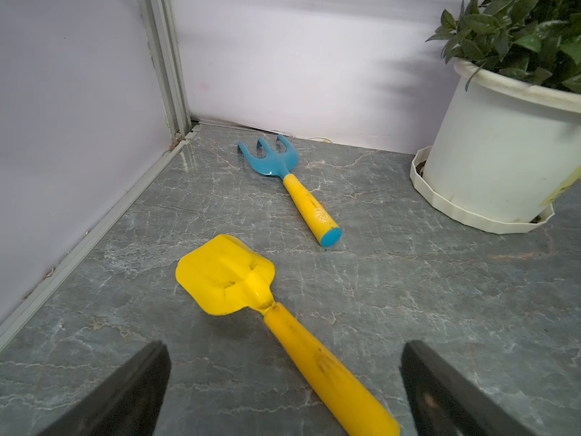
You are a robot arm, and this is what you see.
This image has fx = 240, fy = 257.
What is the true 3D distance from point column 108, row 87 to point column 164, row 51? 11.4 centimeters
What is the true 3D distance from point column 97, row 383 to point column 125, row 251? 10.8 centimeters
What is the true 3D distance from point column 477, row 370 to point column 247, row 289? 18.3 centimeters
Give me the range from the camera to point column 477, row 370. 19.1 centimeters
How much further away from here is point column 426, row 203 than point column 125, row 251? 8.9 centimeters
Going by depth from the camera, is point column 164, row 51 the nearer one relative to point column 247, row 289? No
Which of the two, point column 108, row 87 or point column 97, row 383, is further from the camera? Point column 108, row 87
